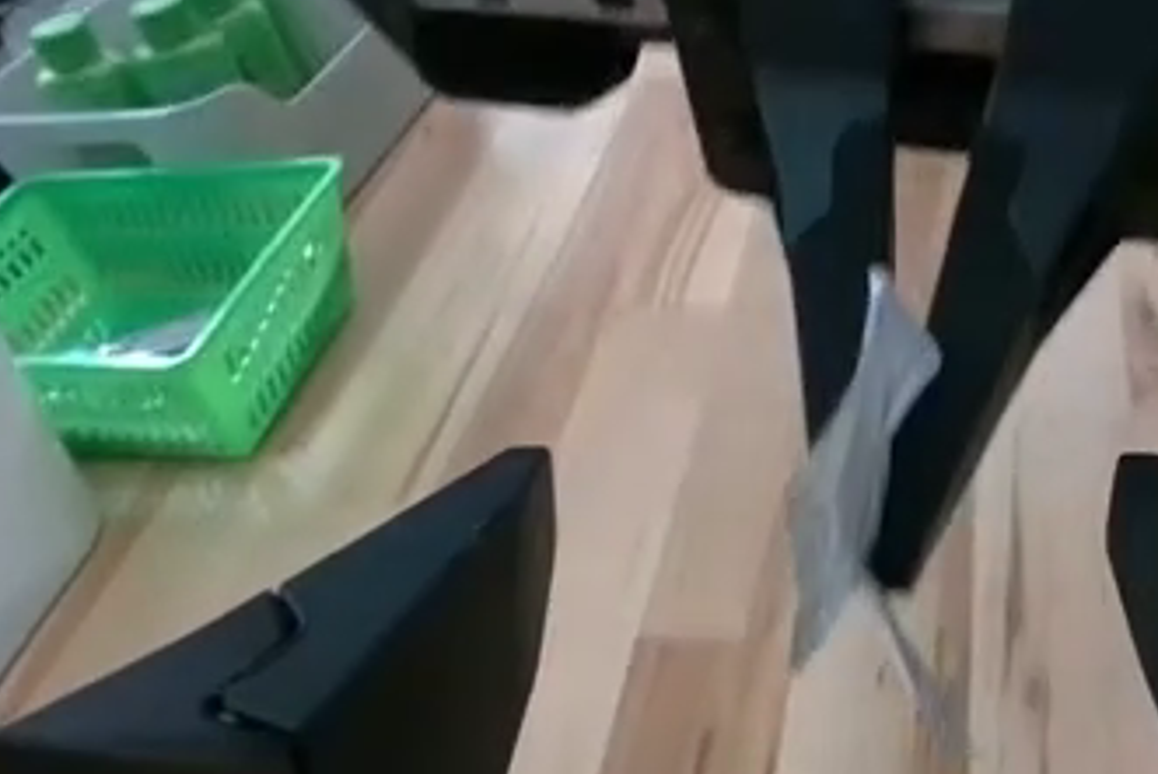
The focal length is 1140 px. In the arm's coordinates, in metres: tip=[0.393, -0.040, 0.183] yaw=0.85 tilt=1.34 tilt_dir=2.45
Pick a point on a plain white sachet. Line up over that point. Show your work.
Plain white sachet: at (848, 460)
Going straight down, the gripper lands at: (845, 565)
Offset right in the picture ≈ 0.001 m
Offset up in the picture ≈ 0.008 m
Picture right, in the arm's axes = (cos(yaw), sin(yaw)) = (cos(0.85), sin(0.85)) = (0.660, 0.751)
Picture up, in the arm's axes = (-sin(yaw), cos(yaw)) = (-0.751, 0.660)
Move = offset right × picture right + offset up × picture up = 0.001 × (0.660, 0.751) + 0.008 × (-0.751, 0.660) = (-0.005, 0.006) m
Goal = tip + move = (0.393, -0.040) + (-0.005, 0.006) = (0.388, -0.034) m
Length of the move = √((-0.005)² + 0.006²) = 0.008 m
Lined up to begin with (within 0.02 m)? 0.008 < 0.02, so yes
